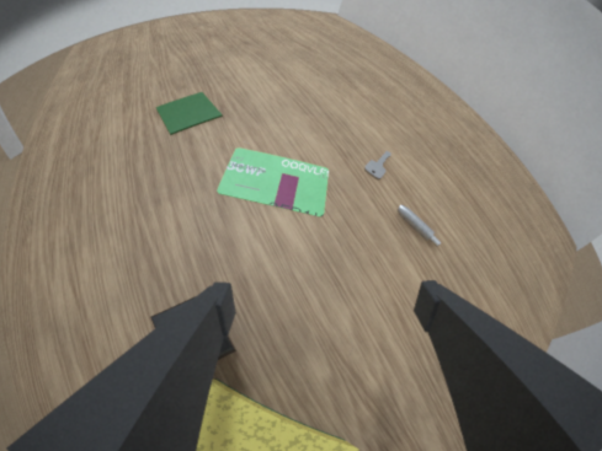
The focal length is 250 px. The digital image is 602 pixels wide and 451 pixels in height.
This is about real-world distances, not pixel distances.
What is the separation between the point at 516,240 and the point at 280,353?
309 millimetres

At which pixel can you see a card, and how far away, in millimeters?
(276, 182), 206 millimeters

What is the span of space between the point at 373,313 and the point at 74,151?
317mm

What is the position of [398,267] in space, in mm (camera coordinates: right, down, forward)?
(76, 33, 189)

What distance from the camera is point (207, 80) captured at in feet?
0.894

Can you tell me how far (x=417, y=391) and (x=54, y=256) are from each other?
291mm

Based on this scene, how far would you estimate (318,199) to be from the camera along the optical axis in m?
0.205

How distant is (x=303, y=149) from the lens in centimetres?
23.4

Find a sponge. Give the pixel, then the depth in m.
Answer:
[261,433], 0.095 m

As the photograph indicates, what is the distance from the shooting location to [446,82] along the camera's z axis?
1.526ft

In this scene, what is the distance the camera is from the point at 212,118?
0.760ft

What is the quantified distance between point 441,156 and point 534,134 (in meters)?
0.302

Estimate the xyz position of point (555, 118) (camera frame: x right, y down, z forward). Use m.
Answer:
(0.481, -0.201, 0.275)

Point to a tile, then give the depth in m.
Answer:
[187,112], 0.230 m

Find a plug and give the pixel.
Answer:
(417, 224)

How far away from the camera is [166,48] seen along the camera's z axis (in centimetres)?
31.7

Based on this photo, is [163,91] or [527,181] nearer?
[163,91]

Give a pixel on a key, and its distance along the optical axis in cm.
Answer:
(377, 167), 23.8 cm

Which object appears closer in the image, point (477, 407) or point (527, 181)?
point (477, 407)

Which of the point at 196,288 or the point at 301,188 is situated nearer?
the point at 196,288

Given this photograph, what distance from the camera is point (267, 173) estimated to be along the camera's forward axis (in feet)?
0.685

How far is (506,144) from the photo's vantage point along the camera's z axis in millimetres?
387
